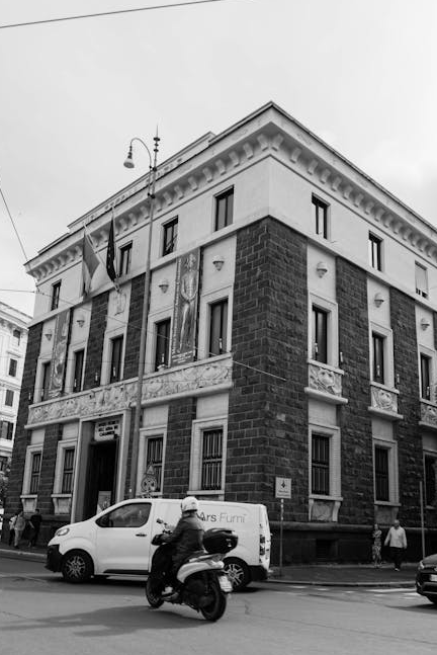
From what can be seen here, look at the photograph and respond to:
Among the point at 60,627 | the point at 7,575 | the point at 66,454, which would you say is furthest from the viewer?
the point at 66,454

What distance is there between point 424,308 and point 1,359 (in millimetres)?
44881

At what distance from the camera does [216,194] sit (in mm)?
23442

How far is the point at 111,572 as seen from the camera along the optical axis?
13.0 m

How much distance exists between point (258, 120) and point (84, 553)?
570 inches

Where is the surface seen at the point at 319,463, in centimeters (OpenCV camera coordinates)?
(311, 418, 2070)

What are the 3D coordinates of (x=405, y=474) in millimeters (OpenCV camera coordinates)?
(6662, 5235, 23923)

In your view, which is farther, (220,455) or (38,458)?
(38,458)

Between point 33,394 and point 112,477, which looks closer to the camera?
point 112,477

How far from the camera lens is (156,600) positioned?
9.22m

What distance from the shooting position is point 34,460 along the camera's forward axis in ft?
98.8

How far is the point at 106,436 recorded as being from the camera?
25390 mm

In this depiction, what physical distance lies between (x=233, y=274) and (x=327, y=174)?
522 centimetres

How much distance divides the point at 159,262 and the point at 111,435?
21.9 feet

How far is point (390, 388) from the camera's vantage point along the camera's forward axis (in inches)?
948

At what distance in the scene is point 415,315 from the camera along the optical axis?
2683 cm

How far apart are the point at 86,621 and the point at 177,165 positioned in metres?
19.2

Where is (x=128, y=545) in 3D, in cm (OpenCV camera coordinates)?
(-174, 423, 1304)

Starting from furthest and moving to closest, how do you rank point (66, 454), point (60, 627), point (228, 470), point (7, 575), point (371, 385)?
point (66, 454) > point (371, 385) > point (228, 470) > point (7, 575) > point (60, 627)

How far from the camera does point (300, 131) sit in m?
22.2

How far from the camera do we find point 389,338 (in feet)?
81.6

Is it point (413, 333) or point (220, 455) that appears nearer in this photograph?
point (220, 455)

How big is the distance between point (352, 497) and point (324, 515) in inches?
60.3
